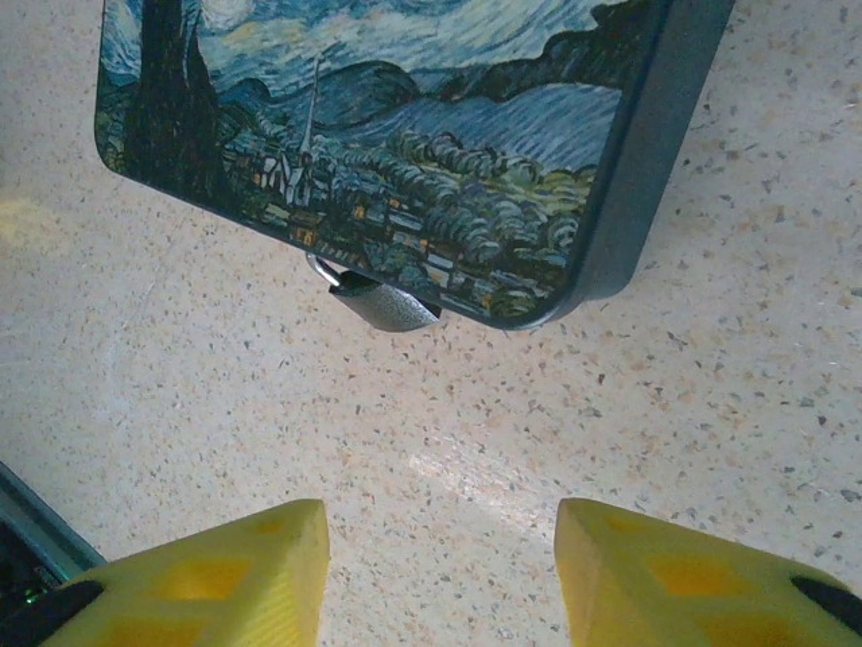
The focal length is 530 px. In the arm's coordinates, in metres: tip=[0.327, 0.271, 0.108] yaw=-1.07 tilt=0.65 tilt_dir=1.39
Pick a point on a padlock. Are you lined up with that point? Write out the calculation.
Padlock: at (384, 299)
Where the gripper would land, going straight down: (585, 415)
Error right in the picture ≈ -0.063 m
Error up in the picture ≈ 0.039 m
Picture right, in the arm's axes = (cos(yaw), sin(yaw)) = (cos(-1.07), sin(-1.07)) = (0.480, -0.877)
Picture up, in the arm's axes = (-sin(yaw), cos(yaw)) = (0.877, 0.480)
Move = error right · picture right + error up · picture up = -0.063 · (0.480, -0.877) + 0.039 · (0.877, 0.480) = (0.004, 0.074) m
New position = tip + move = (0.327, 0.271) + (0.004, 0.074) = (0.331, 0.345) m
Length of the move = √(0.004² + 0.074²) = 0.074 m
Lined up (within 0.02 m)? 0.074 ≥ 0.02, so no
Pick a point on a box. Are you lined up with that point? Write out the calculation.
Box: at (404, 135)
Where the gripper would land, going straight down: (585, 415)
Error right in the picture ≈ -0.019 m
Error up in the picture ≈ 0.075 m
Picture right, in the arm's axes = (cos(yaw), sin(yaw)) = (cos(-1.07), sin(-1.07)) = (0.480, -0.877)
Picture up, in the arm's axes = (-sin(yaw), cos(yaw)) = (0.877, 0.480)
Move = error right · picture right + error up · picture up = -0.019 · (0.480, -0.877) + 0.075 · (0.877, 0.480) = (0.057, 0.053) m
New position = tip + move = (0.327, 0.271) + (0.057, 0.053) = (0.384, 0.324) m
Length of the move = √(0.057² + 0.053²) = 0.078 m
Lined up (within 0.02 m)? 0.078 ≥ 0.02, so no
